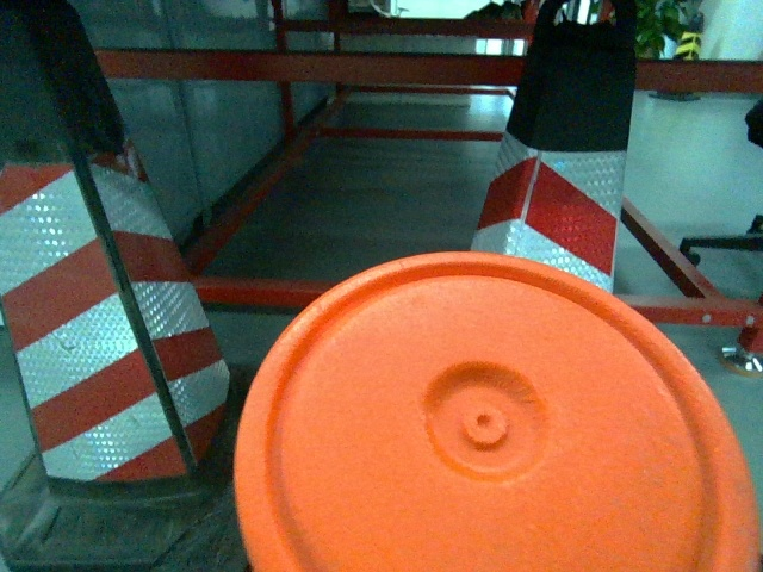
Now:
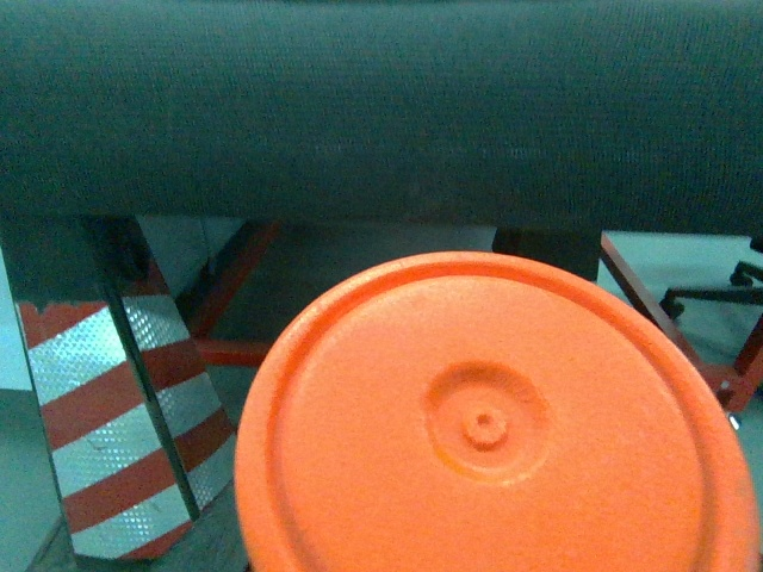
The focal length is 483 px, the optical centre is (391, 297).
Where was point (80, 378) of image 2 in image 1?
[44, 260]
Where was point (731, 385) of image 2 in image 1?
[756, 321]
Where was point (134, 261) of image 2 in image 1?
[105, 129]
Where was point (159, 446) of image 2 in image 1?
[135, 346]
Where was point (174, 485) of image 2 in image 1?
[154, 395]
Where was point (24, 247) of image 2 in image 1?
out of view
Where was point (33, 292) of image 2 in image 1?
out of view
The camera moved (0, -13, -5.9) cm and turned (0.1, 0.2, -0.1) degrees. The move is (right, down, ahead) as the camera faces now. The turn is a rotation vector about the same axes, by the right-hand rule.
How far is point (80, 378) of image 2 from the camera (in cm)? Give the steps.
In image 1: (44, 260)
Lens distortion: small
With the camera's turn undone = (44, 260) rotated by (-0.1, -0.2, 0.1) degrees = (42, 260)
Disparity in y = 260 - 378 = -118 px
Pixels from centre = 260 - 297 = -37 px
Depth = (focal length * move down - pixels from centre * move ahead) / disparity = (483 * (-13) - (-37) * (-5.9)) / (-118) = (-6279 - 218.3) / (-118) = -6497.3 / (-118) = 55.1 cm
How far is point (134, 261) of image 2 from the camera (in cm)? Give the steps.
In image 1: (105, 129)
Lens distortion: small
With the camera's turn undone = (105, 129) rotated by (-0.1, -0.2, 0.1) degrees = (103, 129)
Disparity in y = 129 - 261 = -132 px
Pixels from centre = 129 - 297 = -168 px
Depth = (focal length * move down - pixels from centre * move ahead) / disparity = (483 * (-13) - (-168) * (-5.9)) / (-132) = (-6279 - 991.2) / (-132) = -7270.2 / (-132) = 55.1 cm
